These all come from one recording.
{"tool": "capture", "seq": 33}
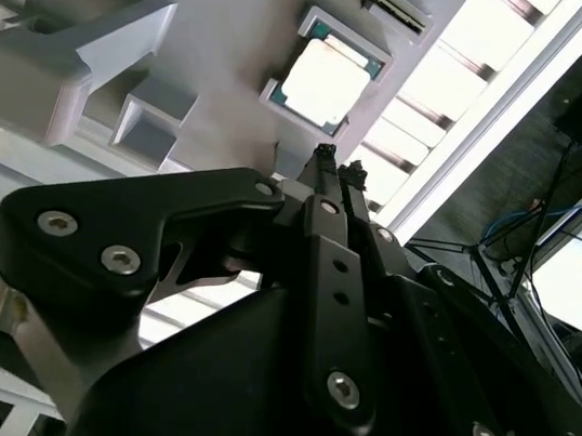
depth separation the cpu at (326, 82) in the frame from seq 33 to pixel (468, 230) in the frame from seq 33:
1110 millimeters.
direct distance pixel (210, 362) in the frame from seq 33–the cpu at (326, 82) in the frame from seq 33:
214 millimeters.
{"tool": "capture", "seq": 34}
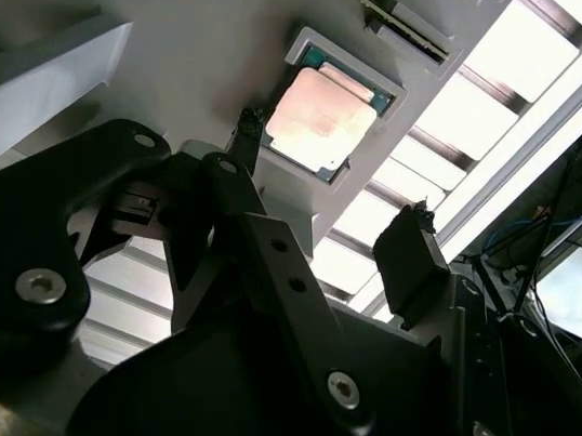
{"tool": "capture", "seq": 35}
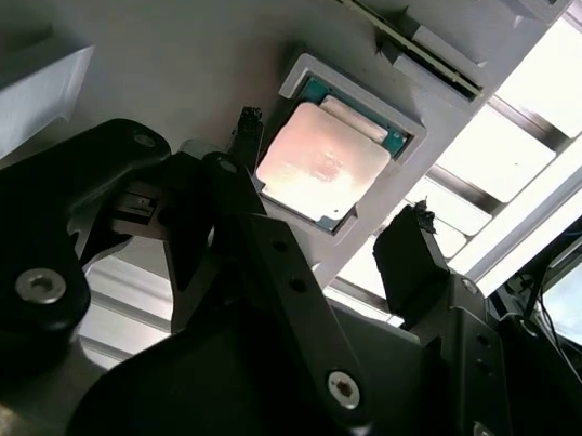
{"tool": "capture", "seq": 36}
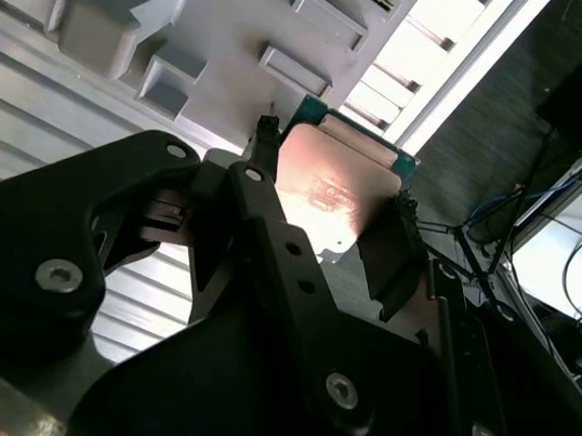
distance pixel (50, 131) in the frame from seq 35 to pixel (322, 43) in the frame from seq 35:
118 millimeters.
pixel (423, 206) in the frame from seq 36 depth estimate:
1416 millimeters.
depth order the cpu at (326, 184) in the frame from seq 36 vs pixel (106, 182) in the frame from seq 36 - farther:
The cpu at (326, 184) in the frame from seq 36.
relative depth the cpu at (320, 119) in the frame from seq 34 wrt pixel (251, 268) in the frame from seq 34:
119 millimeters.
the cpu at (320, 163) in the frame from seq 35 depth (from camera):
167 millimeters.
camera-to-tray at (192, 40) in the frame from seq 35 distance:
157 millimeters.
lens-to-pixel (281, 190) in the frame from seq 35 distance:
176 millimeters.
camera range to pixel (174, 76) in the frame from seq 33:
269 millimeters.
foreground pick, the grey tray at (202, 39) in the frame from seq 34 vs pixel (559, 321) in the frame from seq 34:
The grey tray at (202, 39) in the frame from seq 34.
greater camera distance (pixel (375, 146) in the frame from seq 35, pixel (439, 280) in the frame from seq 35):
Pixel (375, 146) in the frame from seq 35.
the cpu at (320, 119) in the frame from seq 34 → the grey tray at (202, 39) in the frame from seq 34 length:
66 millimeters.
